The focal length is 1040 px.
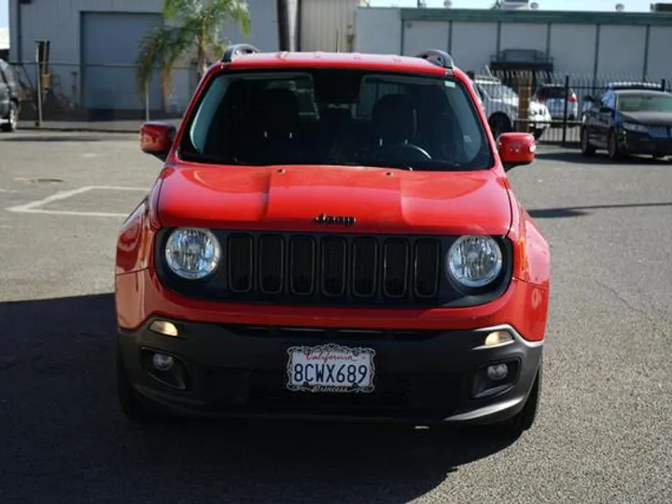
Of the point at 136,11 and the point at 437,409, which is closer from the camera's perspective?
the point at 437,409

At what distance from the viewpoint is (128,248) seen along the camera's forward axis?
4.74 m

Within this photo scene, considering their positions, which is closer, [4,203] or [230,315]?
[230,315]

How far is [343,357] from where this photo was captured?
14.1 feet

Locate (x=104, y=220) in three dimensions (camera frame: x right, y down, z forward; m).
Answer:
(-2.66, -0.36, 11.96)

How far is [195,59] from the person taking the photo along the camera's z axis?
97.0 feet

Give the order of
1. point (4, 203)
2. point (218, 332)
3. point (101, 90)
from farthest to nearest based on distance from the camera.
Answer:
point (101, 90) > point (4, 203) > point (218, 332)

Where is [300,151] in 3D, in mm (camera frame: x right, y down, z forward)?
(-192, -537, 5582)

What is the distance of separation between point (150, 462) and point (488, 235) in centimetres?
181

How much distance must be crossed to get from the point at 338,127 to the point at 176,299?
5.82 feet

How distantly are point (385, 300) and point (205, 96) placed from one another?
2.05m

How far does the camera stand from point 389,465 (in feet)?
15.5

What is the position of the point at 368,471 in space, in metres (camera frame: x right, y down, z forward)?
(0.14, 0.98, 4.65)

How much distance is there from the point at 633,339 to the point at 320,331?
3491 mm

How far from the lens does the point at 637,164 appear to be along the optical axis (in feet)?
71.6

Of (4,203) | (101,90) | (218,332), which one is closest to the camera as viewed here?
(218,332)

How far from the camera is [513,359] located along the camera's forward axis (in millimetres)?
4465

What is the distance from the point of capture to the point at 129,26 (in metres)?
40.3

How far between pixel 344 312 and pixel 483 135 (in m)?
1.83

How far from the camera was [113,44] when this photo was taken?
40469mm

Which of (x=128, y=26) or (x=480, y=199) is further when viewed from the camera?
(x=128, y=26)

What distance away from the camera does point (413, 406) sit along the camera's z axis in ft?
14.4

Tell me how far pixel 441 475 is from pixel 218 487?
0.99m
